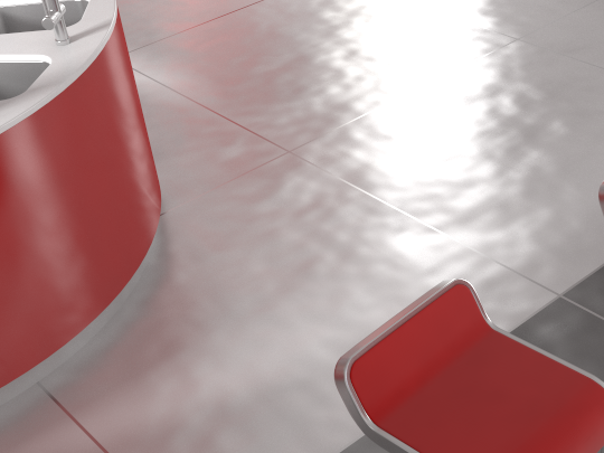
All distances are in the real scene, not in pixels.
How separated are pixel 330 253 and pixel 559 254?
33.2 inches

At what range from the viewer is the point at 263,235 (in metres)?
3.86

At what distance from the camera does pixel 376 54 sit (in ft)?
16.8

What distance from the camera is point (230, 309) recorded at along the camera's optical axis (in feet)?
11.5

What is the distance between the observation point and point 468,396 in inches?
77.2

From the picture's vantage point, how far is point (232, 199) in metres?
4.10

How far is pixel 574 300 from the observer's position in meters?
3.32

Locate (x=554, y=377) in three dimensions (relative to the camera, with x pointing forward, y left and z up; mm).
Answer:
(1976, -513, -306)

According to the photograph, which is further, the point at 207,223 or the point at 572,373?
the point at 207,223

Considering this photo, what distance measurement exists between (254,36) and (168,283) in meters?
2.19

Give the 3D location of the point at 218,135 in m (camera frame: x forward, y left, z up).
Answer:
(4.57, 0.37, 0.41)

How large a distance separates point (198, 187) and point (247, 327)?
984 millimetres

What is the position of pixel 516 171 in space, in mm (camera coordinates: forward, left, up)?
(4045, -878, 225)

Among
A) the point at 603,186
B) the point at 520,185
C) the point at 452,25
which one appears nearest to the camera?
the point at 603,186

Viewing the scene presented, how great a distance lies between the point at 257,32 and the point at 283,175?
60.2 inches

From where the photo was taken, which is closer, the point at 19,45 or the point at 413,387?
the point at 413,387

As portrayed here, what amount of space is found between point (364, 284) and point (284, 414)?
68cm

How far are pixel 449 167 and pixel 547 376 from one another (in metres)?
2.22

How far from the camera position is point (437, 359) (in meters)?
2.04

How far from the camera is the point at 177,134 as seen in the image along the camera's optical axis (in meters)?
4.62

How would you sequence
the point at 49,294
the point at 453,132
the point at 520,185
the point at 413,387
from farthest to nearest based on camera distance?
1. the point at 453,132
2. the point at 520,185
3. the point at 49,294
4. the point at 413,387

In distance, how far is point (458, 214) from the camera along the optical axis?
3.83 meters

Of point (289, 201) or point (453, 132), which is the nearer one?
point (289, 201)
